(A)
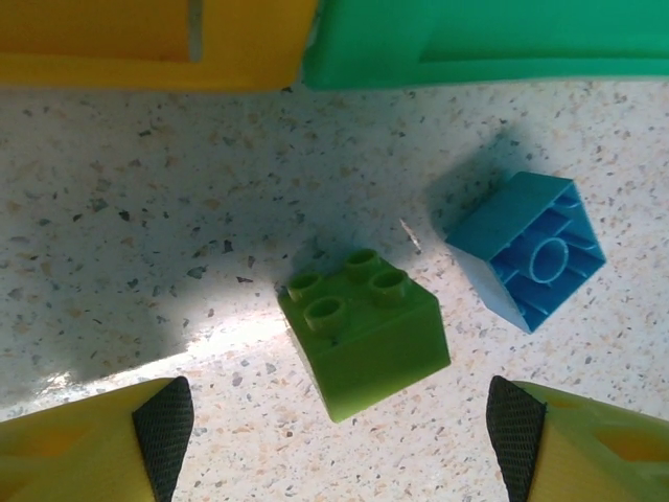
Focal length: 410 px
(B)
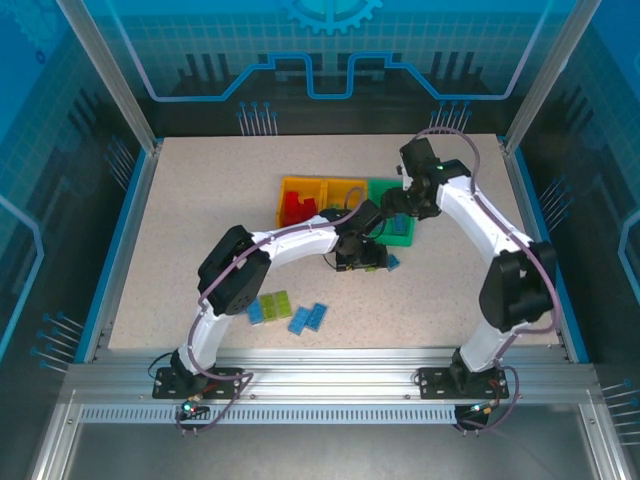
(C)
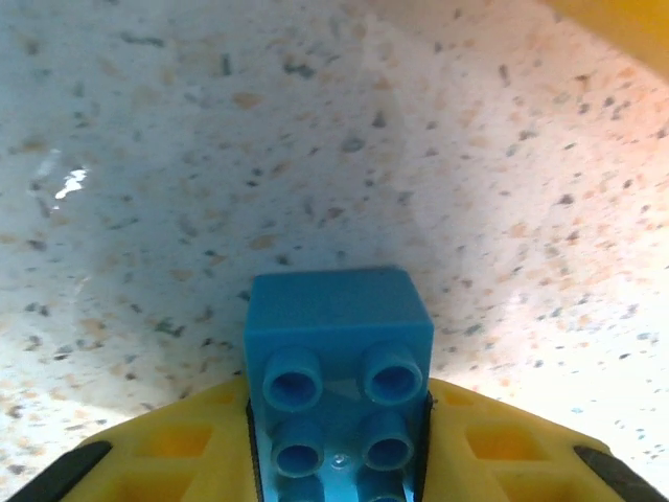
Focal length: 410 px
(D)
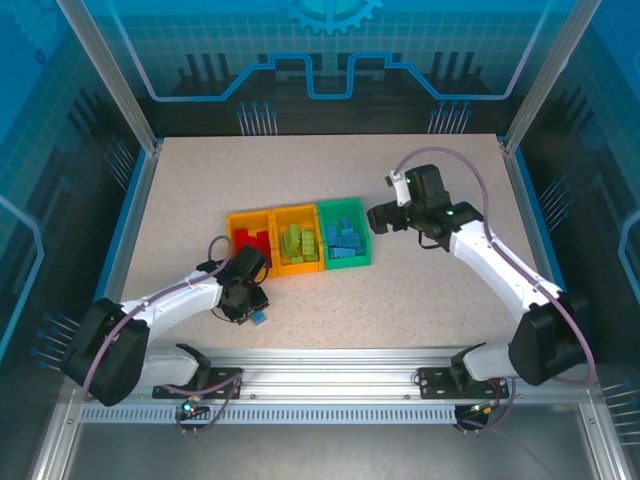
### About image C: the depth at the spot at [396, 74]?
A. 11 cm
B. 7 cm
B. 7 cm

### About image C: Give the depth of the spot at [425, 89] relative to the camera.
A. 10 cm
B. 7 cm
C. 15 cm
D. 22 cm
B. 7 cm

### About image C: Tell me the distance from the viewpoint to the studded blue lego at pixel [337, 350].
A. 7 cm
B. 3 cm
A. 7 cm

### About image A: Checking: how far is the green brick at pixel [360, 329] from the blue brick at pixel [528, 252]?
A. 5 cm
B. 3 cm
A. 5 cm

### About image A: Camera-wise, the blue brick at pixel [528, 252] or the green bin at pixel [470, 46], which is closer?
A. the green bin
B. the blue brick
A. the green bin

